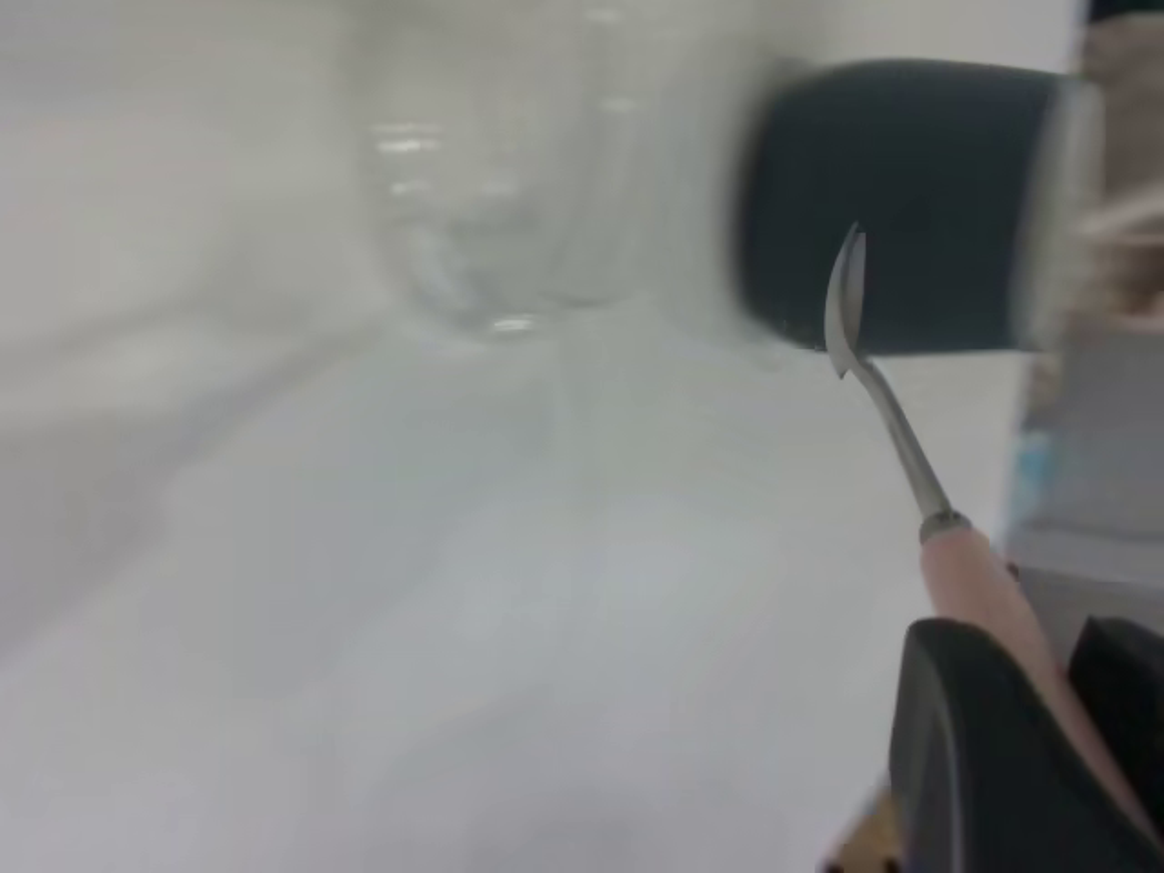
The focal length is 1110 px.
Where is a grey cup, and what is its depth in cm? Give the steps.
Pixel: (901, 200)
Edge pixels: (877, 353), (906, 61)
Size in pixels = √((906 - 877)² + (353 - 61)²) = 293 px
Real size ≈ 8.6 cm
Depth = focal length × real size / size in pixels = 1110 × 8.6 / 293 = 32.6 cm
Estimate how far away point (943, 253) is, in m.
0.31
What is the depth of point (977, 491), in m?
0.74
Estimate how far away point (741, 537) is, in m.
0.40
